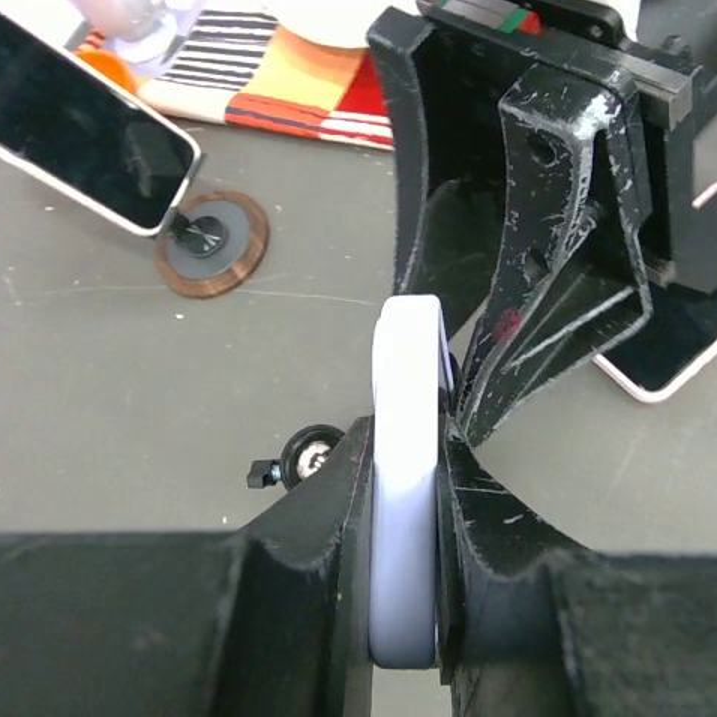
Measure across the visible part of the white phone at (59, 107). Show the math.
True size: about 7.4 cm
Endpoints: (23, 169), (84, 66)
Size in pixels = sqrt((84 - 23)^2 + (169 - 66)^2) = 120 px
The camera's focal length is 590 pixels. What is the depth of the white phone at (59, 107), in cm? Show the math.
Depth = focal length * true size / size in pixels = 590 * 7.4 / 120 = 36.4 cm
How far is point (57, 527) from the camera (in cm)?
40.3
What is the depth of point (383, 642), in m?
0.098
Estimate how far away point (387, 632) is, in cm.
9.9
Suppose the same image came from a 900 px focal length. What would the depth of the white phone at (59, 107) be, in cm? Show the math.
Depth = focal length * true size / size in pixels = 900 * 7.4 / 120 = 55.5 cm
